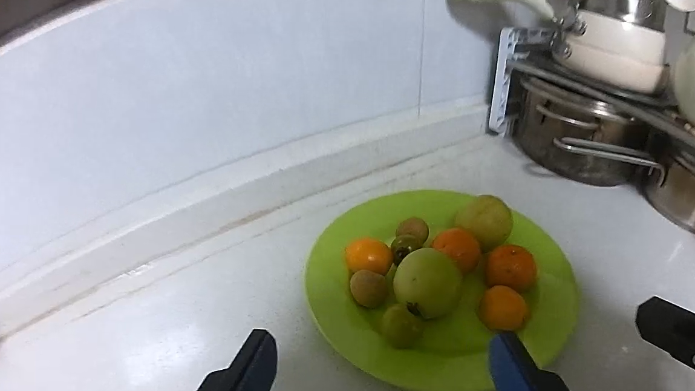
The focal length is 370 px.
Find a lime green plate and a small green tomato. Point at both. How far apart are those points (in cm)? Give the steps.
Lime green plate: at (552, 319), depth ≈ 25.6 cm
Small green tomato: at (400, 325), depth ≈ 23.9 cm
Gap in the image plane ≈ 11.7 cm
Depth gap = 25.6 - 23.9 = 1.7 cm
Distance = √(gap in the image plane² + depth gap²) = √(11.7² + 1.7²) = 11.8 cm
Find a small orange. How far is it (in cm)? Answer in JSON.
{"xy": [503, 307], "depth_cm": 24.9}
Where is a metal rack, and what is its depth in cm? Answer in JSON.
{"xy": [617, 97], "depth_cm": 35.1}
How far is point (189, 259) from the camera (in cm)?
32.8
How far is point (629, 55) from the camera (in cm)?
33.4
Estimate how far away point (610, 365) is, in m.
0.24
